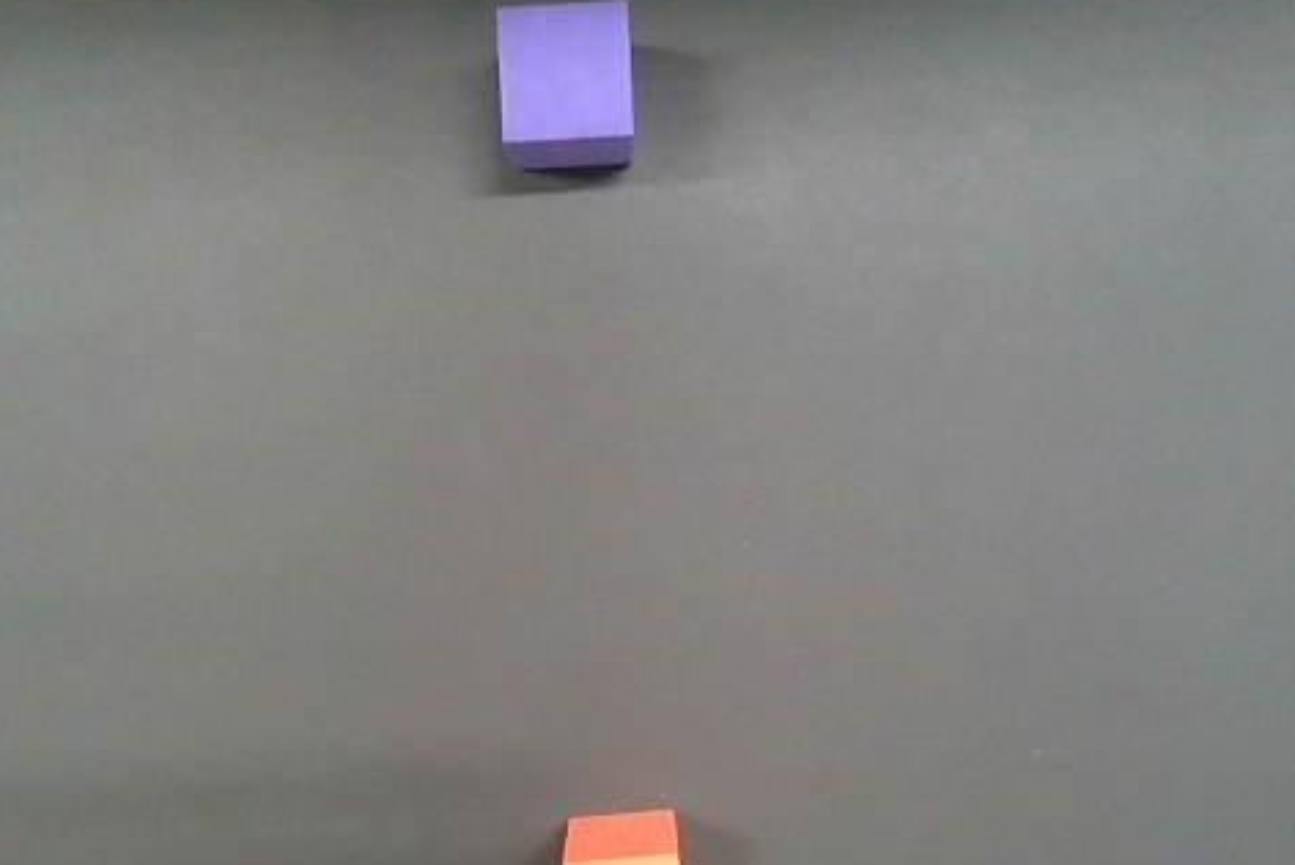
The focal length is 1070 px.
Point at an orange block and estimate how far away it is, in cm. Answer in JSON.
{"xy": [624, 855], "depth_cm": 55.6}
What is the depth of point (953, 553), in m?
0.571
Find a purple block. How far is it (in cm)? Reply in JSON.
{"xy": [563, 50], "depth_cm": 48.7}
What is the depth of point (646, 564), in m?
0.577
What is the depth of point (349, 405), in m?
0.568
